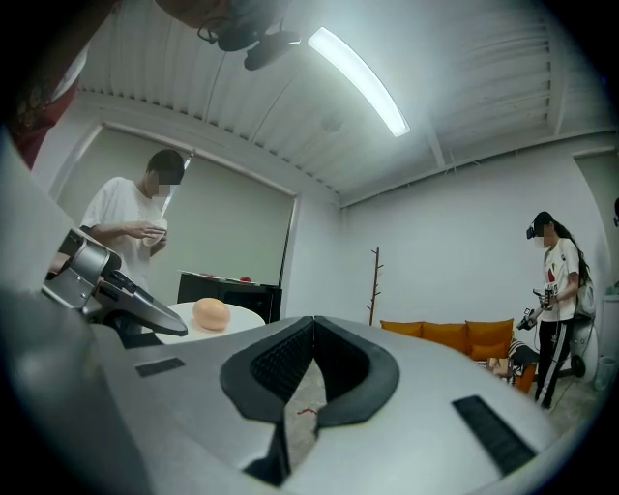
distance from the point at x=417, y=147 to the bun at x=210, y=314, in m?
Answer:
2.378 m
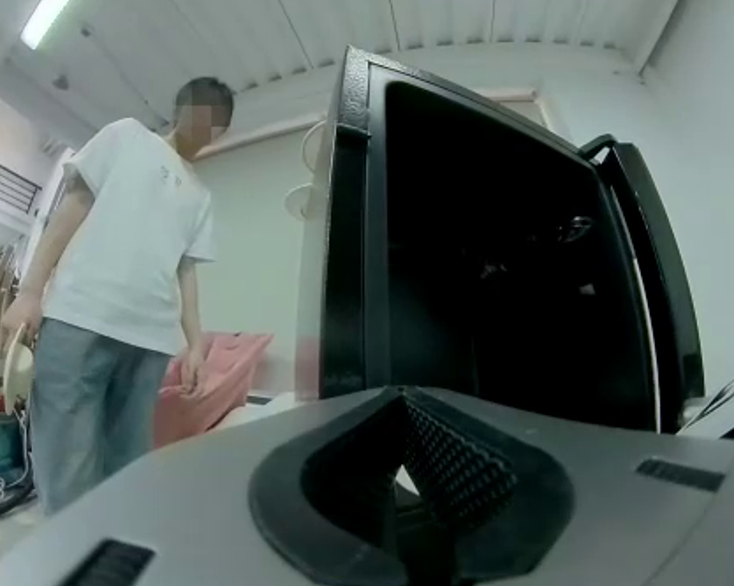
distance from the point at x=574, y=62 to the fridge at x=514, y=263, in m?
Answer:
2.192 m
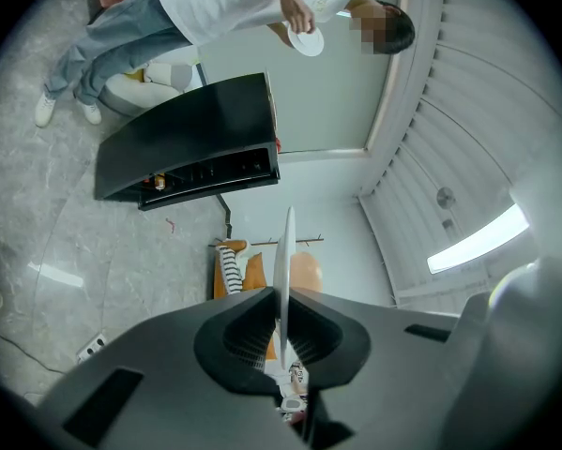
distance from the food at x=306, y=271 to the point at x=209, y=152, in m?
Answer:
0.488 m
